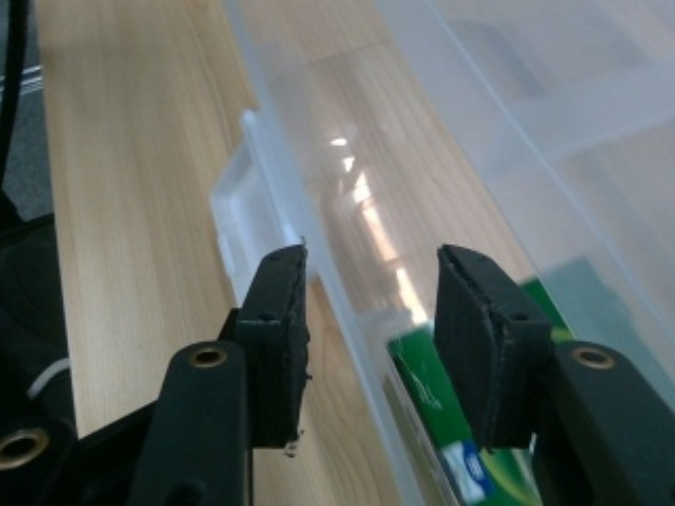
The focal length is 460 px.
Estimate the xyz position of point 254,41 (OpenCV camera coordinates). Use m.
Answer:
(-0.061, -0.154, 0.332)

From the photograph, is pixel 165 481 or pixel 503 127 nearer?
pixel 165 481

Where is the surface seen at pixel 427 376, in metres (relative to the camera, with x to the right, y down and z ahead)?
(0.028, 0.039, 0.145)

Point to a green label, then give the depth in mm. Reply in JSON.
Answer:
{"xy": [435, 412], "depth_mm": 141}

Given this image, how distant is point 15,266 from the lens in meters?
0.343

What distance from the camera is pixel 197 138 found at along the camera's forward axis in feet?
0.963

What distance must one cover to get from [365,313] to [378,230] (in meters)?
0.049

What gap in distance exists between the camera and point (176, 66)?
32.3 cm

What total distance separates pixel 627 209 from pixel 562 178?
0.127 feet

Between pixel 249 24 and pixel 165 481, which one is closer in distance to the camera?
pixel 165 481

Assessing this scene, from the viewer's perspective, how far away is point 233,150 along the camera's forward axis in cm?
28.8

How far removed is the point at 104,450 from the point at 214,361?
0.059 ft

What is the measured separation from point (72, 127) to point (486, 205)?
0.269 meters

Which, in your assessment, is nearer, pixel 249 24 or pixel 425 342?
pixel 425 342

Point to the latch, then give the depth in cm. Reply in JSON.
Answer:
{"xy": [241, 207], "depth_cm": 19.7}

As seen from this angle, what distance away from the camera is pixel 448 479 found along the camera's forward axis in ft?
0.442

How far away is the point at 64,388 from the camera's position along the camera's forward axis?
29.0 cm

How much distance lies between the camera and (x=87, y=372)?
22.9 cm

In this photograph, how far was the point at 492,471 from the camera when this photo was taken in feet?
0.438
